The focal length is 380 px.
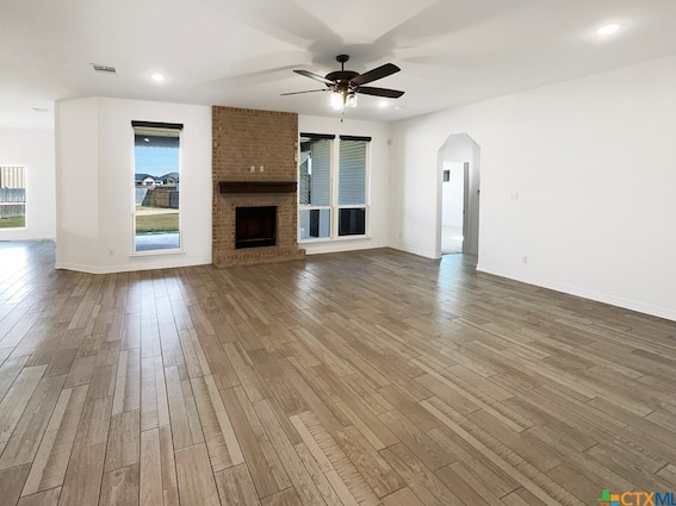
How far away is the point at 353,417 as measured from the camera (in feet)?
7.93

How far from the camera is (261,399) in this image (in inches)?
102

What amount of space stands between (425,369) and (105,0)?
3833 millimetres

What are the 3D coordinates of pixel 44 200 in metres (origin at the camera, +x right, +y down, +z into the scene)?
(-7.63, -1.37, 9.57)

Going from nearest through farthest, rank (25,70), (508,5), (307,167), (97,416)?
(97,416) < (508,5) < (25,70) < (307,167)

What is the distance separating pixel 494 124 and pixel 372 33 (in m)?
3.46

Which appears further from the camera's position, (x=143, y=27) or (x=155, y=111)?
(x=155, y=111)

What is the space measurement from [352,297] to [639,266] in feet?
11.2

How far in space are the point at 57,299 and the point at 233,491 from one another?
4.22 meters

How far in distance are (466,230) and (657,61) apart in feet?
15.0

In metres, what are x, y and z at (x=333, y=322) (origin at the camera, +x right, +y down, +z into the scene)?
(-0.06, 0.74, 4.09)

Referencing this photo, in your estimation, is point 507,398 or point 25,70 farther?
point 25,70

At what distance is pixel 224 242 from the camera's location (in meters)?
6.97

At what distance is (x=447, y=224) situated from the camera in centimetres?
1343

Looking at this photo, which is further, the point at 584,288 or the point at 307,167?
the point at 307,167

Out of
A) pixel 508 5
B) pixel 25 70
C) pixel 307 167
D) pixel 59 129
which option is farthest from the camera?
pixel 307 167

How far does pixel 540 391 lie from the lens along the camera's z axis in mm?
2786

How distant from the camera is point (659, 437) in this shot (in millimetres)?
2312

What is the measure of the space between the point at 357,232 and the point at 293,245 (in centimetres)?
179

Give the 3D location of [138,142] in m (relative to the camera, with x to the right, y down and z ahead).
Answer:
(-3.46, -1.93, 6.41)

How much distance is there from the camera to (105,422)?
228 centimetres

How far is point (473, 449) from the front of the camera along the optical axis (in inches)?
84.4

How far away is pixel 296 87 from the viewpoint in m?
5.40
